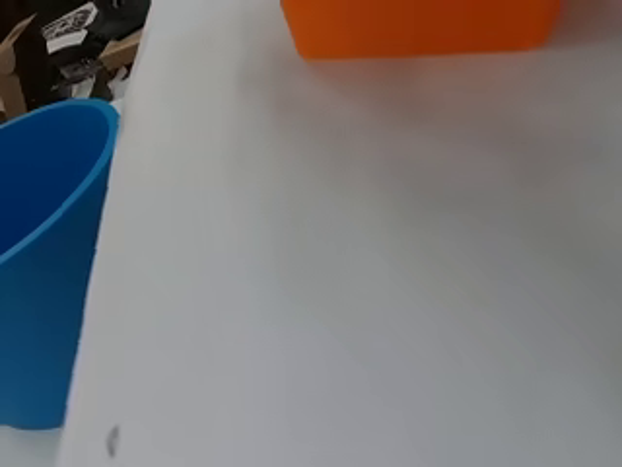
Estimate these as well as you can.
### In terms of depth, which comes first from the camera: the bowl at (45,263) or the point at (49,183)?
bowl at (45,263)

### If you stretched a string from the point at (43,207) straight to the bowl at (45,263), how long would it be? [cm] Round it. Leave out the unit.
16

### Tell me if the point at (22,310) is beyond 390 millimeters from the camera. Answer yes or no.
No

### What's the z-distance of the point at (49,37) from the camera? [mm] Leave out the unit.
1623

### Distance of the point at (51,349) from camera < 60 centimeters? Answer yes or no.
Yes

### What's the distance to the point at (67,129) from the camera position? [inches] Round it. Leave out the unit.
15

